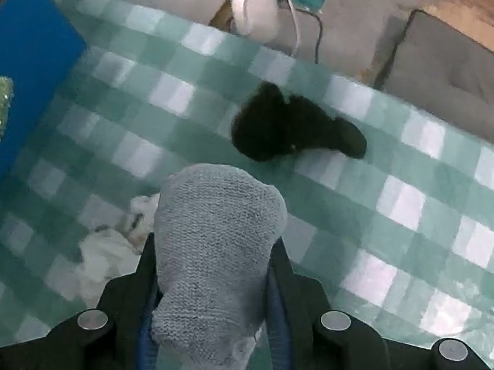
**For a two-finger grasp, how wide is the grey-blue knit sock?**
28 millimetres

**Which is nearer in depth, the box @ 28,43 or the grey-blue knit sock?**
the grey-blue knit sock

